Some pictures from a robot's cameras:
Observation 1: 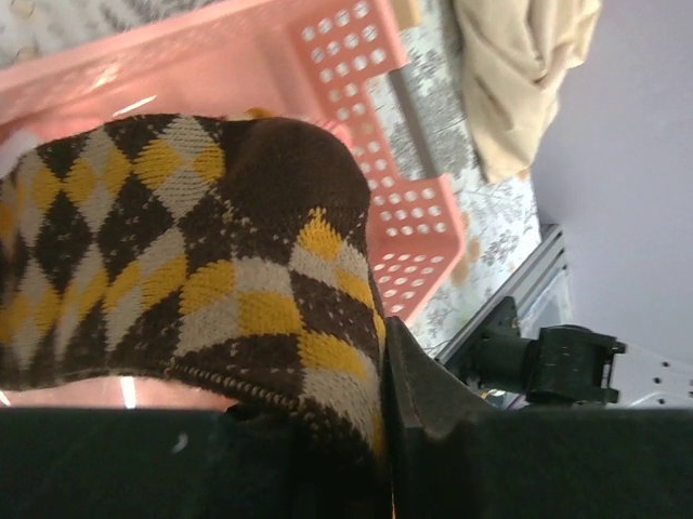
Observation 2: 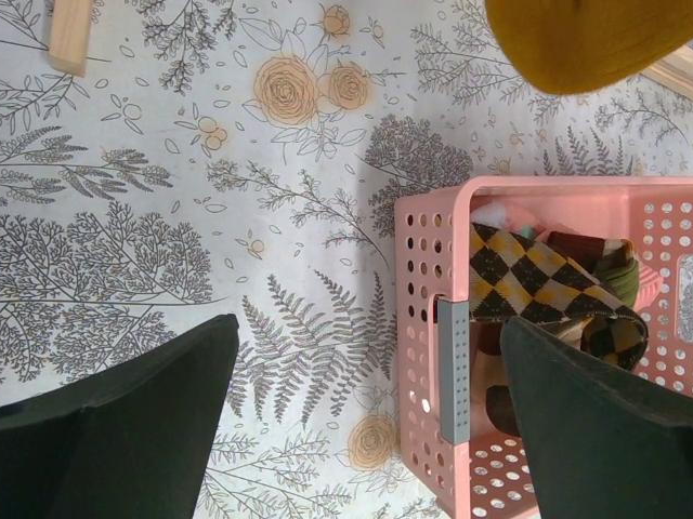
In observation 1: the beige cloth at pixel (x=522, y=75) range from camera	18.0 inches.
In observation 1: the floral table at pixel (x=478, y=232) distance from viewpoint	21.5 inches.
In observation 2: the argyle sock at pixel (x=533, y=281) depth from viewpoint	11.6 inches.
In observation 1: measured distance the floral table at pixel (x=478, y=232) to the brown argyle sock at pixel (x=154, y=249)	18.8 inches.
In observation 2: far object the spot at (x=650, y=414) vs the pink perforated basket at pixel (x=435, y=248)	The pink perforated basket at pixel (x=435, y=248).
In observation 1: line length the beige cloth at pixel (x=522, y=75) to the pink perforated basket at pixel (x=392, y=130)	8.0 inches.
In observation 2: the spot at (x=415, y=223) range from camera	11.3 inches.
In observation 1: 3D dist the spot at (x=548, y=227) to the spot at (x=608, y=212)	3.5 inches.
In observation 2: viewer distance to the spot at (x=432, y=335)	10.7 inches.
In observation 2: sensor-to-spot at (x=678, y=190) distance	15.2 inches.
